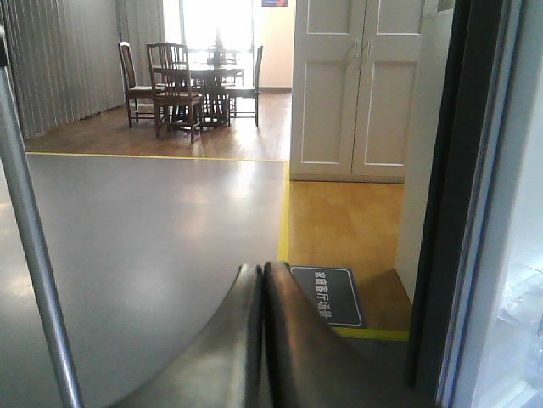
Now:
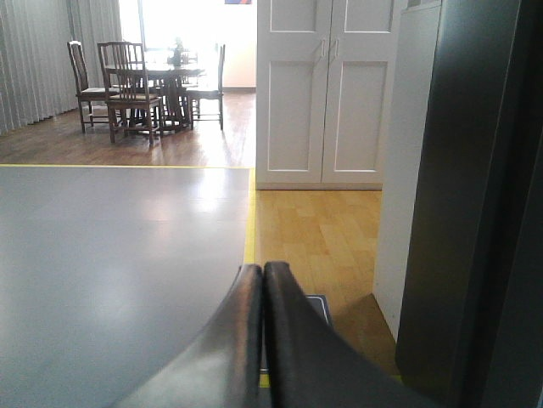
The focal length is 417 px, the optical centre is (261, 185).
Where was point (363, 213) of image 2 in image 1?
[390, 203]
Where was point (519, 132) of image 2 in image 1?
[455, 92]
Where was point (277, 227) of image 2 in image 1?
[309, 212]
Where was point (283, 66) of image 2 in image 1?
[318, 66]
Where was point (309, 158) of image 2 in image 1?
[340, 152]
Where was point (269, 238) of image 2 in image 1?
[301, 221]
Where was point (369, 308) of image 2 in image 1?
[391, 280]
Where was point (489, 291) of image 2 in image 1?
[441, 187]
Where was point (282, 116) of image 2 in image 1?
[315, 112]
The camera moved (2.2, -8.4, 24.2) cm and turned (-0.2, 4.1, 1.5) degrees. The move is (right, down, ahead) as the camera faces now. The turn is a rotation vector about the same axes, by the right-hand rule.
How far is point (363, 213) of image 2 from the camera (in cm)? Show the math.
In image 1: (390, 203)
Lens distortion: small
Corrected for the turn = (390, 203) rotated by (0.2, -4.1, -1.5) degrees = (358, 198)
Disparity in y = 198 - 213 = -15 px
Pixels from centre = 198 - 185 = 13 px
Depth = (focal length * move down - pixels from centre * move ahead) / disparity = (417 * (-8.4) - 13 * 24.2) / (-15) = (-3502.8 - 314.6) / (-15) = -3817.4 / (-15) = 254.5 cm
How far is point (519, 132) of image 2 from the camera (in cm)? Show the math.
In image 1: (455, 92)
Lens distortion: small
Corrected for the turn = (455, 92) rotated by (0.2, -4.1, -1.5) degrees = (418, 89)
Disparity in x = 418 - 519 = -101 px
Pixels from centre = 418 - 261 = 157 px
Depth = (focal length * move right - pixels from centre * move ahead) / disparity = (417 * 2.2 - 157 * 24.2) / (-101) = (917.4 - 3799.4) / (-101) = -2882 / (-101) = 28.5 cm
